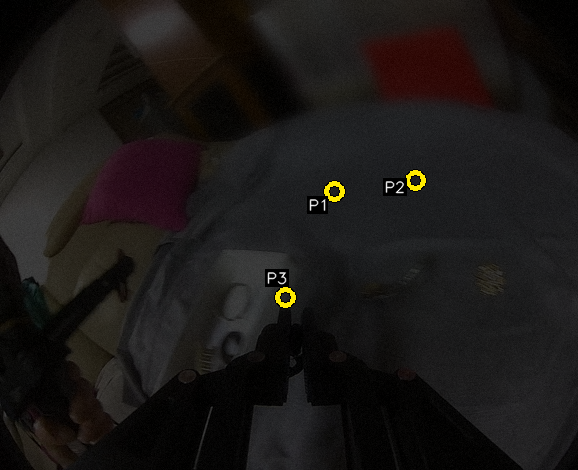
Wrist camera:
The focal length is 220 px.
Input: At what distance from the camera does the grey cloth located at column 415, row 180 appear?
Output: about 31.6 cm
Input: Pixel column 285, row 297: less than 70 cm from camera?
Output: yes
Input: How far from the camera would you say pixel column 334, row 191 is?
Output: about 40.5 cm
